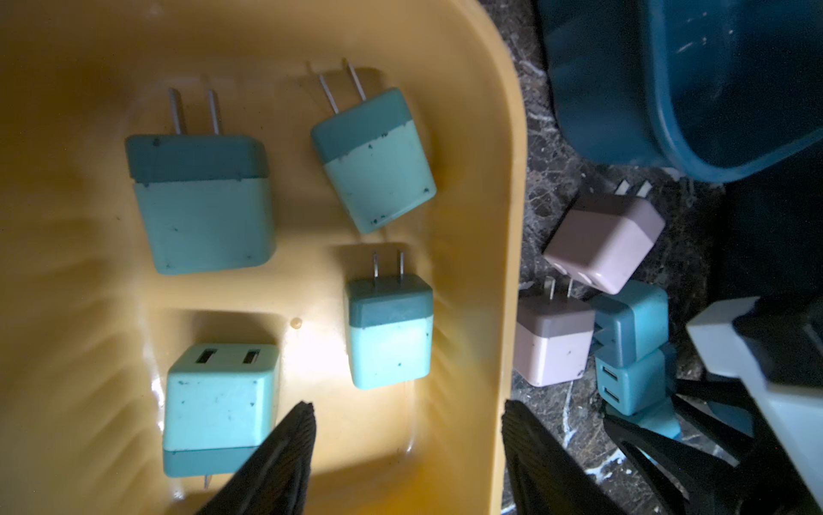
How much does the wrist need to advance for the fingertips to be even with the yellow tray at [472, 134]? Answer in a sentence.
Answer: The axial distance from the jaws to the yellow tray at [472, 134] is 5.6 centimetres.
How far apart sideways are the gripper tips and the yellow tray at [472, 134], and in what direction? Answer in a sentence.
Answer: Seen from the wrist camera, the yellow tray at [472, 134] is offset from the fingertips by 2.5 centimetres right.
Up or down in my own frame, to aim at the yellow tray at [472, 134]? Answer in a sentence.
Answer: Judging by the wrist camera, the tool tip reaches alignment with the yellow tray at [472, 134] by moving up.
